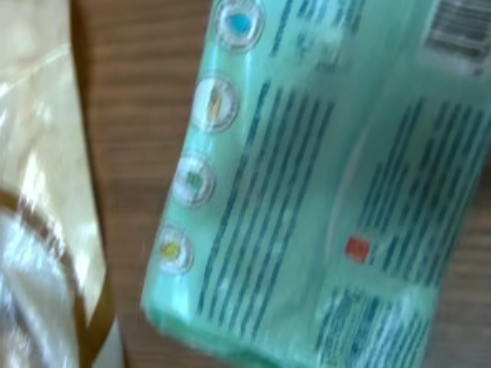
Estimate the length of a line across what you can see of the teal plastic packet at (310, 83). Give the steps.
True size ≈ 6.7 cm
Edge pixels: (206, 37), (481, 160)
Size in pixels = √((481 − 206)² + (160 − 37)²) = 301 px
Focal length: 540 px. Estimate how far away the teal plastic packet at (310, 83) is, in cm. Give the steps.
Distance from the camera = focal length × true size / size in pixels = 540 × 6.7 / 301 = 12.0 cm
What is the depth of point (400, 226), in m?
0.120
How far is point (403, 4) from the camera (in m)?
0.112
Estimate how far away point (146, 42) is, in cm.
15.1
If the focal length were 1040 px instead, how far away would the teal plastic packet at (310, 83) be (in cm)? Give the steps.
Distance from the camera = focal length × true size / size in pixels = 1040 × 6.7 / 301 = 23.1 cm
